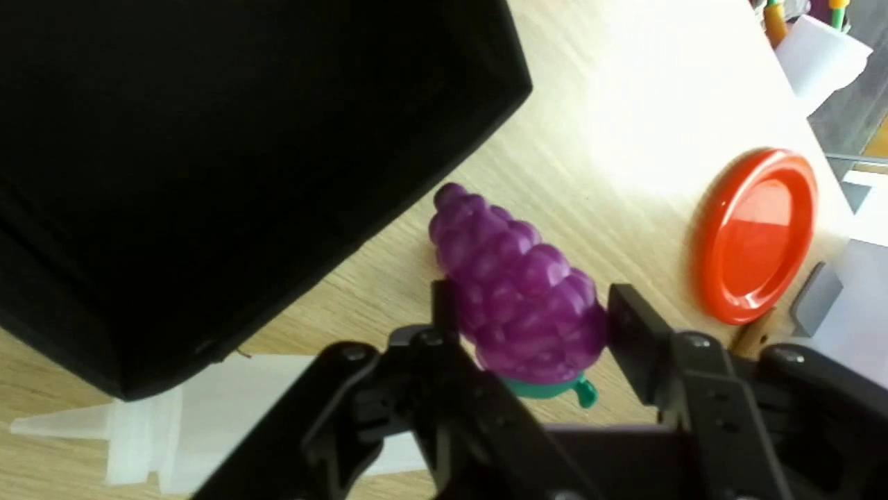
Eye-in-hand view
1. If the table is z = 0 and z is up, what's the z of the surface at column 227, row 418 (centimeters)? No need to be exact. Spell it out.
Three centimetres
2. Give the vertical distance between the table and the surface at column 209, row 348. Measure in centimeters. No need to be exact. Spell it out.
Five centimetres
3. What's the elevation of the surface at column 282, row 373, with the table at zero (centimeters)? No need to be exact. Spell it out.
Two centimetres
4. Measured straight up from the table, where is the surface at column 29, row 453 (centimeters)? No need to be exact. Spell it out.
Zero centimetres
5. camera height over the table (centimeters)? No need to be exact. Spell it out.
Twenty-one centimetres
